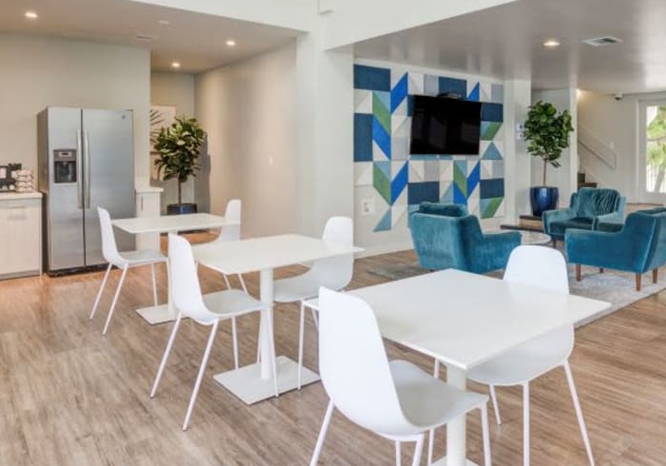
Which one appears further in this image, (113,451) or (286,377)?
(286,377)

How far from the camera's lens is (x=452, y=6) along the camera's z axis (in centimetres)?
453

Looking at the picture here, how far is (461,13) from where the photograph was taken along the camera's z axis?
4481 mm

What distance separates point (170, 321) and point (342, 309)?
304cm

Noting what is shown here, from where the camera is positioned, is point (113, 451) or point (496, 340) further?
point (113, 451)

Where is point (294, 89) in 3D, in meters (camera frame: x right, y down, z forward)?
(-0.48, -1.78, 6.49)

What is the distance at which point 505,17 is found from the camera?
4.64 metres

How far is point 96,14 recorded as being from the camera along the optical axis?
517cm

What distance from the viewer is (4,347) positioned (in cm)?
374

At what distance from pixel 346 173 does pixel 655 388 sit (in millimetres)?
3992

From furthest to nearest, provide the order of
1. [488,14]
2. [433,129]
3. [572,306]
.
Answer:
[433,129] > [488,14] > [572,306]

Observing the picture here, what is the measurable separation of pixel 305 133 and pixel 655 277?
3.97 meters

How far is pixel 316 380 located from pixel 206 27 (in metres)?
4.17

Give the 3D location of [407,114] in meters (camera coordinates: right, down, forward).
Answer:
(1.02, -1.64, 7.24)

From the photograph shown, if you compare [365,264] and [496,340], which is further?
[365,264]

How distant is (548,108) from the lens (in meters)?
8.19

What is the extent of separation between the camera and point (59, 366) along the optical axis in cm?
341

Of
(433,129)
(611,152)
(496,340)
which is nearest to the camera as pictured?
(496,340)

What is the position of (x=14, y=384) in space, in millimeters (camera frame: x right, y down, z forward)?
(-1856, 877, 3143)

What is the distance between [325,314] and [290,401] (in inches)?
56.3

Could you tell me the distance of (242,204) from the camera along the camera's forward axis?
7.82 m

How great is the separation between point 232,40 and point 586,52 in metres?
4.31

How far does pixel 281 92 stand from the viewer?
6.73 meters
